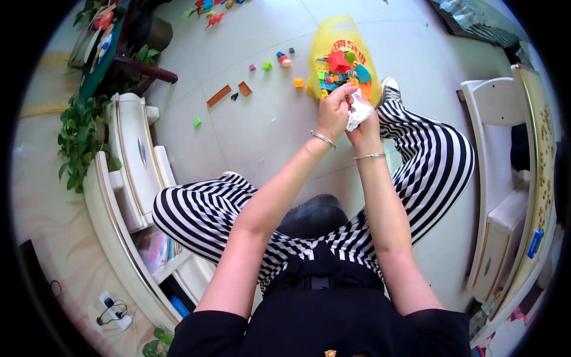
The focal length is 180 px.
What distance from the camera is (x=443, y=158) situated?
0.768 feet

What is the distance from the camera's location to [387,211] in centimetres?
29.6

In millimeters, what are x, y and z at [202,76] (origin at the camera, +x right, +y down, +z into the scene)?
(-407, -490, 667)

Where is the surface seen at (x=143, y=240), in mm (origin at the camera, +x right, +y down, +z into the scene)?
(-681, 265, 608)

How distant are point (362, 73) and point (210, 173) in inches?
28.69

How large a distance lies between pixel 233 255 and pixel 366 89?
587mm

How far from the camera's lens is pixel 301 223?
52.7 centimetres

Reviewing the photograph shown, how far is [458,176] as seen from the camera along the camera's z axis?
214mm

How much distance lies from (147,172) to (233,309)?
2.246 feet

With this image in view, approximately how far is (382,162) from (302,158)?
151mm

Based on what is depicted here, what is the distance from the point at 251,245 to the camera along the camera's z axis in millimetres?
273

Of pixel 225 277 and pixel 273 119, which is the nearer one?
pixel 225 277

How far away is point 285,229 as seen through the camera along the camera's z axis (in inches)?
21.30

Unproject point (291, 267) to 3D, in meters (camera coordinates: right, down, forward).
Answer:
(0.001, 0.174, 0.346)

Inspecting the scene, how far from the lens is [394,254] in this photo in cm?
27.5

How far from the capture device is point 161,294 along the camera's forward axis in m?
0.440

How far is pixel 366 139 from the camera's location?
31.2 centimetres

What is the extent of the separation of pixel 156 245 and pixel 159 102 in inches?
28.60

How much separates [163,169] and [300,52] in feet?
2.569
